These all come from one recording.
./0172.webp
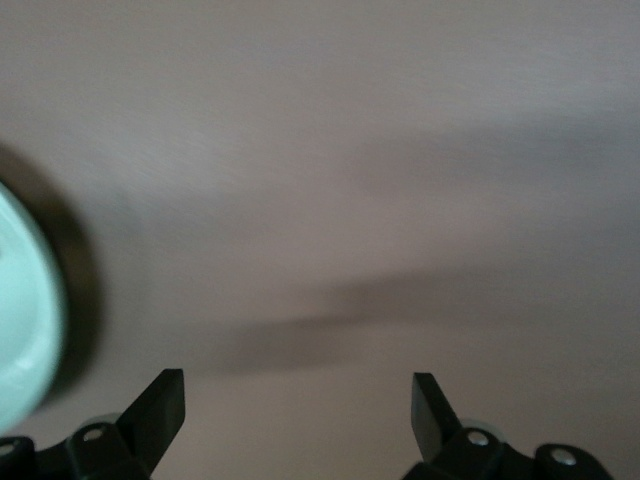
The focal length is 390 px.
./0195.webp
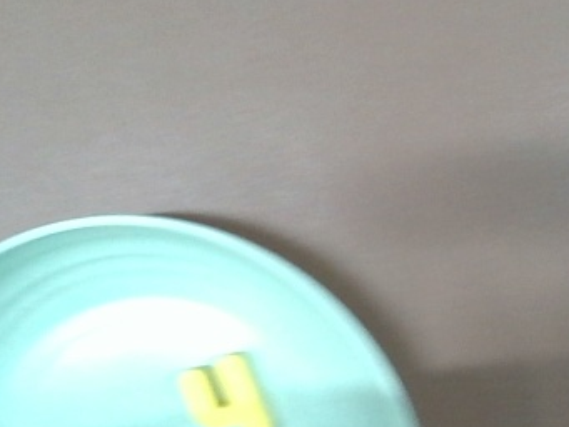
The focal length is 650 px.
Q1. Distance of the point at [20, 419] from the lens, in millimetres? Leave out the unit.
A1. 247

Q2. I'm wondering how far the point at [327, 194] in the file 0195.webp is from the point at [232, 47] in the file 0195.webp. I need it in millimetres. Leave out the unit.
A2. 61

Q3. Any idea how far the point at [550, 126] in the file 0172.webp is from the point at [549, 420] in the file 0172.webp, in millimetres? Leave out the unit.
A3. 177

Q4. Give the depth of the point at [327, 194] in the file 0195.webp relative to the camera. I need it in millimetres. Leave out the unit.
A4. 232

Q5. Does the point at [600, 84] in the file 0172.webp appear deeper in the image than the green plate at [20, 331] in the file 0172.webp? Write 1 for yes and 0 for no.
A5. 0

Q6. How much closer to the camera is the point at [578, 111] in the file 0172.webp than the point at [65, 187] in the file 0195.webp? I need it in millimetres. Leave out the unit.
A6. 47

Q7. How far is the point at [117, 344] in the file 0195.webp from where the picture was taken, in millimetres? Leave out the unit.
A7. 240

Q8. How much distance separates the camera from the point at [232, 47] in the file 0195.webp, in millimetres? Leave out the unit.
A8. 237

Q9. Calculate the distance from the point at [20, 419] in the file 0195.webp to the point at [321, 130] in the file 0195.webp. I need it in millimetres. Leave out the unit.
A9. 156

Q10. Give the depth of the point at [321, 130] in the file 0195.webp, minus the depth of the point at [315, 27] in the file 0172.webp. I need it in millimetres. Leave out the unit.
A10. 31

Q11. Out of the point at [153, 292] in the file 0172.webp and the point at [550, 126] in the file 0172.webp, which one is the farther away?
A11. point at [153, 292] in the file 0172.webp

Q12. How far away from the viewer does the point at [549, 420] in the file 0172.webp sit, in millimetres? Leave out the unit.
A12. 239

